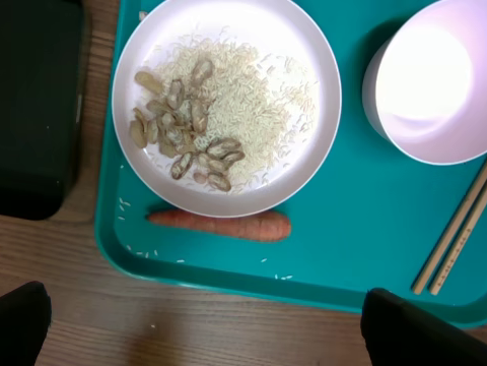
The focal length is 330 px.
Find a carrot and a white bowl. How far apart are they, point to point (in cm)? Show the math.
Carrot: pixel (265, 228), depth ≈ 28.8 cm
White bowl: pixel (268, 23), depth ≈ 26.7 cm
Difference in the image plane ≈ 16.8 cm
Depth difference = 28.8 - 26.7 = 2.1 cm
Total distance = sqrt(difference in the image plane^2 + depth difference^2) = sqrt(16.8^2 + 2.1^2) = 16.9 cm
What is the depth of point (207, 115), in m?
0.270
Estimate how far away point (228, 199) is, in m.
0.297
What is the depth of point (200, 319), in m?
0.338
